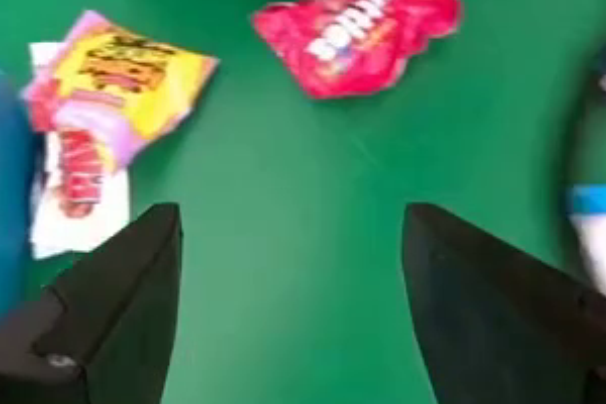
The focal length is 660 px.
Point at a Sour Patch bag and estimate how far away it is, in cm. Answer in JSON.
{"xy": [118, 85], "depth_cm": 28.0}
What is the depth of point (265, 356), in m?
0.269
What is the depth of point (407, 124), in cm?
29.3
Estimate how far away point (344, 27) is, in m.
0.293
